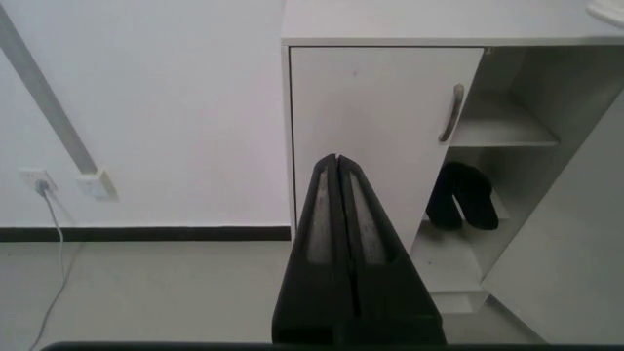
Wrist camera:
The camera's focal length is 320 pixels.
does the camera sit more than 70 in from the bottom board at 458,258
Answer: No
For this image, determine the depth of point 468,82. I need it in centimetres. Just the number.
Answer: 39.3
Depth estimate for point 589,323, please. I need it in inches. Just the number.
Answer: 22.8
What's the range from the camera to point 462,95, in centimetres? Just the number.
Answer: 40.1
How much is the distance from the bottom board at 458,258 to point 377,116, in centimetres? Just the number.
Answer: 58.7
